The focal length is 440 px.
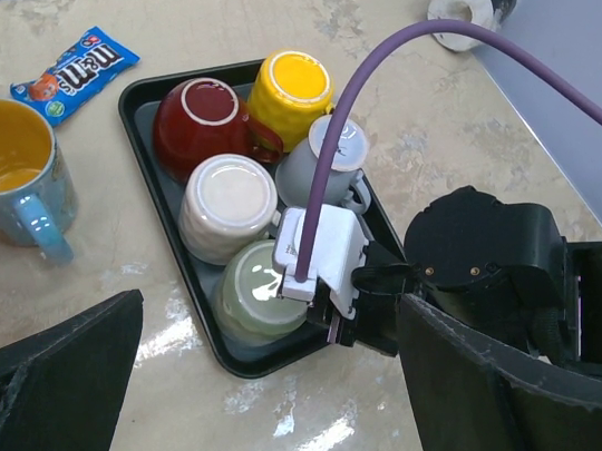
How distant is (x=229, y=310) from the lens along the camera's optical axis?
37.7cm

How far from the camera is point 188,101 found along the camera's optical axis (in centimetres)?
41.6

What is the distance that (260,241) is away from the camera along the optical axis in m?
0.392

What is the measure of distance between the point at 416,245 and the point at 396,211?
0.324m

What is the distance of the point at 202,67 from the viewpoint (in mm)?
536

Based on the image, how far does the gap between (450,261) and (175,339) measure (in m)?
0.290

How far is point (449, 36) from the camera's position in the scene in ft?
2.209

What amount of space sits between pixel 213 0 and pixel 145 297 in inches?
16.20

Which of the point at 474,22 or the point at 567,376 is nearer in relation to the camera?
the point at 567,376

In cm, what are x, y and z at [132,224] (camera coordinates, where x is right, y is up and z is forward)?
(-17.2, 0.1, 43.8)

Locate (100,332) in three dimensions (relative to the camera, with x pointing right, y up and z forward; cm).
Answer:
(-5.2, -2.8, 11.2)

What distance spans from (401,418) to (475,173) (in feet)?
1.142

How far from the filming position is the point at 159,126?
17.28 inches

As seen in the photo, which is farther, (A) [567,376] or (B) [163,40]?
(B) [163,40]

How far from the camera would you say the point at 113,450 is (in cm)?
36.1

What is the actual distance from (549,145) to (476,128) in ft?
0.542

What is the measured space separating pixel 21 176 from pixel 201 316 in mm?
220

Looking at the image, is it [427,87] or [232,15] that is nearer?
[232,15]

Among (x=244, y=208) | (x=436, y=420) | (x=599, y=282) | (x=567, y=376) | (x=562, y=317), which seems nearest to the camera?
(x=567, y=376)

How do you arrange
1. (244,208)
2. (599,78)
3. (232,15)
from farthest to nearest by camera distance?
(599,78) → (232,15) → (244,208)

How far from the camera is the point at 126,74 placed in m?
0.500

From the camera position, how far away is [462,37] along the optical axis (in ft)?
2.179

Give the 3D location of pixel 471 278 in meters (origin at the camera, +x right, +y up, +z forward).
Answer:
(0.079, -0.025, 0.203)
